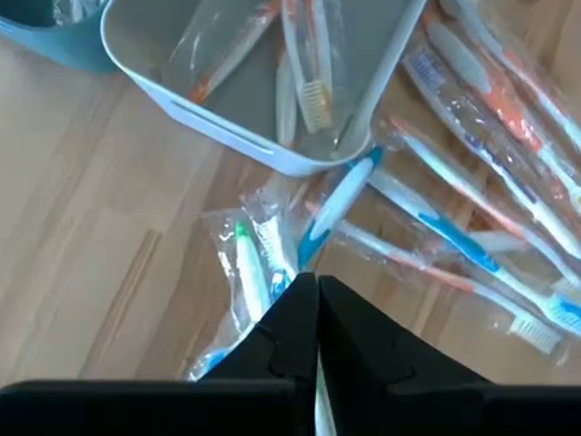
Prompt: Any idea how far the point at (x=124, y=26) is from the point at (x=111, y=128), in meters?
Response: about 0.08 m

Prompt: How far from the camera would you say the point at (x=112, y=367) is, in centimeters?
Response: about 25 cm

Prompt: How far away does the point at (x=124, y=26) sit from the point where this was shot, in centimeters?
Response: about 20 cm

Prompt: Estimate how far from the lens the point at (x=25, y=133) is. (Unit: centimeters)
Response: about 26 cm

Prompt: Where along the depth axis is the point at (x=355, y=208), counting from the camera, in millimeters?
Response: about 269 mm

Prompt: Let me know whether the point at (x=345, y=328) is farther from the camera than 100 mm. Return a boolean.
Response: false

